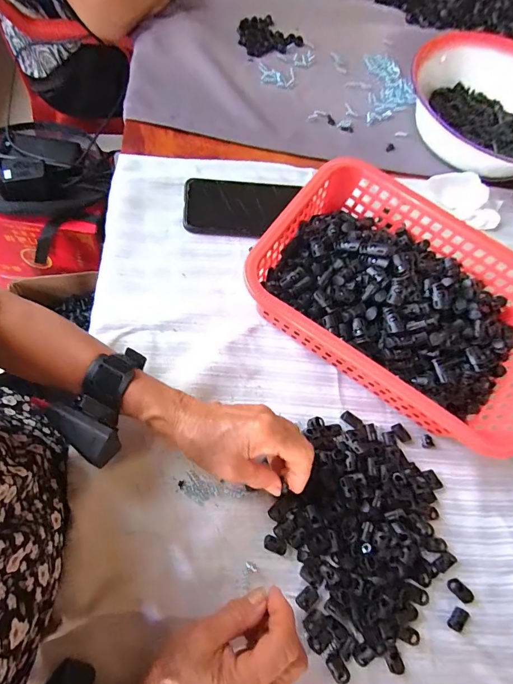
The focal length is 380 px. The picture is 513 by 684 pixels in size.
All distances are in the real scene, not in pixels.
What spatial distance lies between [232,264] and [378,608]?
374 mm

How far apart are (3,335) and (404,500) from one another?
0.390 meters

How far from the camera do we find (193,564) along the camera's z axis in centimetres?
32.2

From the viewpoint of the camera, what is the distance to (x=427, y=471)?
41.7 cm

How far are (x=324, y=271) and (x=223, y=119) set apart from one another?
287mm

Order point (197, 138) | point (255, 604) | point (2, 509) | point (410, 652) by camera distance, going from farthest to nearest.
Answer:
point (197, 138)
point (410, 652)
point (255, 604)
point (2, 509)

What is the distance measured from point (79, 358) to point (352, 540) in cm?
29.7

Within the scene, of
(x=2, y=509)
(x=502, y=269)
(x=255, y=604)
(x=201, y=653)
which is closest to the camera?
(x=2, y=509)

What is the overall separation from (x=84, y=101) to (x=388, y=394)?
75.0 centimetres

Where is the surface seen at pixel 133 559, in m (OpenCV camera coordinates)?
(-0.114, 0.197, 0.306)

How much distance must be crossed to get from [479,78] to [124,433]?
28.41 inches

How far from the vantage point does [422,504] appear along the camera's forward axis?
0.382 meters

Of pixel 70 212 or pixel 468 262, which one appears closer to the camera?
pixel 468 262

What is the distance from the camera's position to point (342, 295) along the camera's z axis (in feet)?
1.333

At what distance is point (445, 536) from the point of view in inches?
15.60

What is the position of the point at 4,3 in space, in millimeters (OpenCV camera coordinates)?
(-380, -495, 524)

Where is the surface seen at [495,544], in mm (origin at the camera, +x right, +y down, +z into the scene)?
(221, 202, 406)

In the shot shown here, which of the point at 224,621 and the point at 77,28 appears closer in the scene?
the point at 224,621

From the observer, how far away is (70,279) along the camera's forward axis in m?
0.751

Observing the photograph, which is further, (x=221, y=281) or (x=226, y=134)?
(x=226, y=134)

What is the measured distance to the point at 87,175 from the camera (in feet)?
2.265

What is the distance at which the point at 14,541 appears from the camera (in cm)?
20.6

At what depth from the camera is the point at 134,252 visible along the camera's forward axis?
1.442 ft
